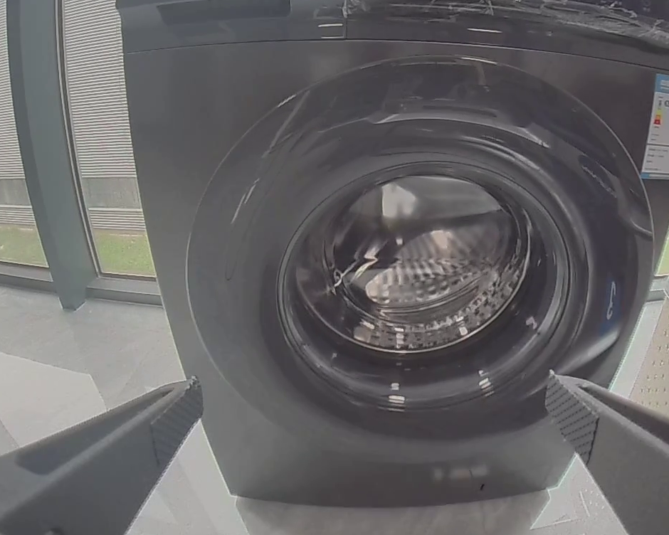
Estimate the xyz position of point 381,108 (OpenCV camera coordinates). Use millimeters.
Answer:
(38, -129, 280)

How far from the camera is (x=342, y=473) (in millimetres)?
551

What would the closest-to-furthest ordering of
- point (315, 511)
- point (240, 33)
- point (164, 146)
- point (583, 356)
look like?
point (240, 33)
point (164, 146)
point (583, 356)
point (315, 511)

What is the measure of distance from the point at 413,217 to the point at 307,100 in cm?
17.0

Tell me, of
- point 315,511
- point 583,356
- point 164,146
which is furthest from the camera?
point 315,511

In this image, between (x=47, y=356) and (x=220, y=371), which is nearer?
(x=220, y=371)

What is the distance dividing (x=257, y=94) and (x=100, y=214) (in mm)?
1096

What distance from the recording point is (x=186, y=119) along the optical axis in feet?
1.011

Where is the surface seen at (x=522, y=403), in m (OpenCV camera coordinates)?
(0.245, 0.190, 0.456)

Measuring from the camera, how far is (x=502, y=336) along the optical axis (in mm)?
442

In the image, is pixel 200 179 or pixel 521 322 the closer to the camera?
pixel 200 179

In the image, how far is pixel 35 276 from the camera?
1229 mm

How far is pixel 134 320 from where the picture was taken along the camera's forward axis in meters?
1.111

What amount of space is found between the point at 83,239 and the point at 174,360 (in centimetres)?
56.2

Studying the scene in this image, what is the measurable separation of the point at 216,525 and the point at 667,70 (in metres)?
0.901

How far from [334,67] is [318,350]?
31.6 cm

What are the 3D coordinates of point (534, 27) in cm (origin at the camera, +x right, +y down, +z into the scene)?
(16.6, -19.4, 23.7)

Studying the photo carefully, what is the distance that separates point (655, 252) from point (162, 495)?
2.852 feet

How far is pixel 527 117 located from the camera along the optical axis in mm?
276

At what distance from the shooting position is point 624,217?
1.045 ft

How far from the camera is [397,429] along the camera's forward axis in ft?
1.601

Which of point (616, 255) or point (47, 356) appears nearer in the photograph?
point (616, 255)

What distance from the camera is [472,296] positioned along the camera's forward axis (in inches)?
17.38
